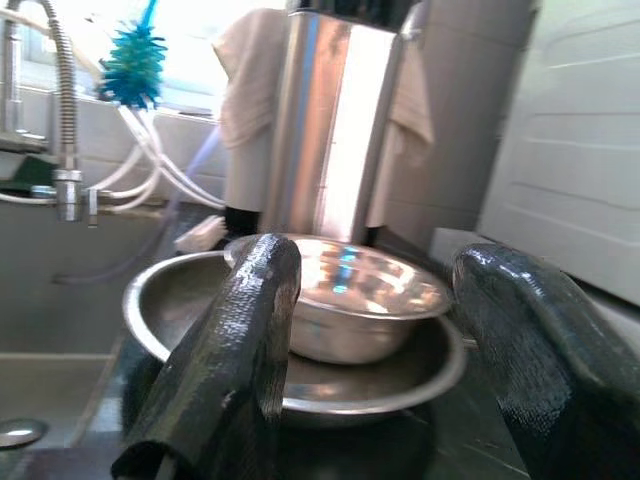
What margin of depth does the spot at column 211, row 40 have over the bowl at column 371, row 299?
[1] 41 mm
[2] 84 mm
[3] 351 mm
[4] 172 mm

[4]

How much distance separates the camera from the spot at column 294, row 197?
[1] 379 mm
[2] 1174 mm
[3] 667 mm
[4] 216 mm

[1]

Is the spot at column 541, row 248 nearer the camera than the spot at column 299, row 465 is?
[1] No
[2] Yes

[1]

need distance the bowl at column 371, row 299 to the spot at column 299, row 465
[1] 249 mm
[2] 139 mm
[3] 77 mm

[2]

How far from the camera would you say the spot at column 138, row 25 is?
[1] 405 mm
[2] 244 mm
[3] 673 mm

[1]

